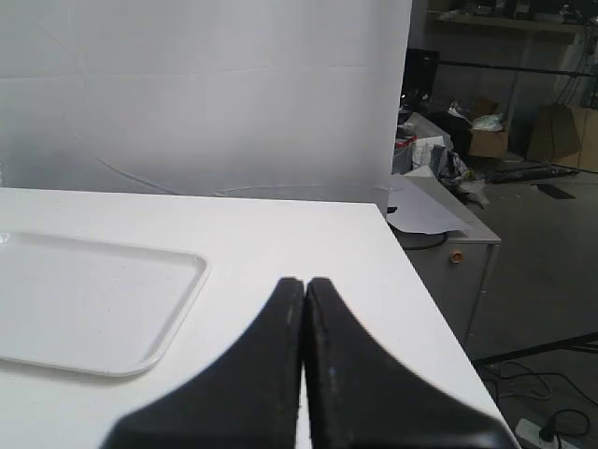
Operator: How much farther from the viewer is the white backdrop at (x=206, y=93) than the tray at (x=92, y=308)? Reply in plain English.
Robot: The white backdrop at (x=206, y=93) is 0.297 m farther back.
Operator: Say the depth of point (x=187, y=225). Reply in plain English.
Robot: It's 0.635 m away.
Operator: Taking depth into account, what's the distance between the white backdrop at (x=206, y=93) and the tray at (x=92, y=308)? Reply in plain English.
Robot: I'd say 0.414 m.
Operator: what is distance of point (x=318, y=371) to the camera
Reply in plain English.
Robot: I'd say 0.079 m.
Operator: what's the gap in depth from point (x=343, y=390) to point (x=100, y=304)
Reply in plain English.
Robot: About 0.393 m.
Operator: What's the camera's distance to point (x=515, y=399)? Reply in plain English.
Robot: About 1.446 m from the camera.
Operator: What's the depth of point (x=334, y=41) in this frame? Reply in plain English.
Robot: It's about 0.734 m away.
